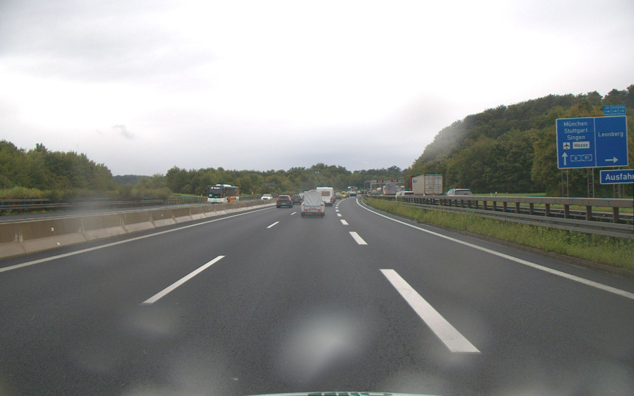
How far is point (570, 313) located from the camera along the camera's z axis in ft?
23.2

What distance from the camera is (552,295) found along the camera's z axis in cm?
840

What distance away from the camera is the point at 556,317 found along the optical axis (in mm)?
6821

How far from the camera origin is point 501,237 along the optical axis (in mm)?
18940

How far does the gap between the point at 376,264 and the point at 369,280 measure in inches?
98.6

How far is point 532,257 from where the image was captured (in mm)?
13910

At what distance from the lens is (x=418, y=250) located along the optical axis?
1535 centimetres

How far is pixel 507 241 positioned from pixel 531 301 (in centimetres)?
1073

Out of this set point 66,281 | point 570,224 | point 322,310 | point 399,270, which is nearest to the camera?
point 322,310

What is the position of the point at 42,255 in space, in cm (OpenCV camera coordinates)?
(-728, 150, 1387)

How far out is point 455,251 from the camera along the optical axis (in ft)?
50.1

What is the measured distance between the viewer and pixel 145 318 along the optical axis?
6629 millimetres

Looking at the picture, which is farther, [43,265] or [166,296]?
[43,265]

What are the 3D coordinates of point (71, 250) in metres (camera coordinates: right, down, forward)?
(-6.93, 1.46, 14.73)

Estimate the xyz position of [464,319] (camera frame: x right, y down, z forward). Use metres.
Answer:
(1.80, 1.51, 6.75)

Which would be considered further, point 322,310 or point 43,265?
point 43,265

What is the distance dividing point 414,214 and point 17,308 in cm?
3189

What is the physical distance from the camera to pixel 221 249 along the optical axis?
1541 centimetres

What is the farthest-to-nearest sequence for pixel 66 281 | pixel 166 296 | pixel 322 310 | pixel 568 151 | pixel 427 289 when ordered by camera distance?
pixel 568 151 → pixel 66 281 → pixel 427 289 → pixel 166 296 → pixel 322 310

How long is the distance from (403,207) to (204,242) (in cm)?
2815

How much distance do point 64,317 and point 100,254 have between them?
25.1 ft

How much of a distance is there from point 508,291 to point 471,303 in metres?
1.36

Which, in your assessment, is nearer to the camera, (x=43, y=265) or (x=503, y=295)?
(x=503, y=295)
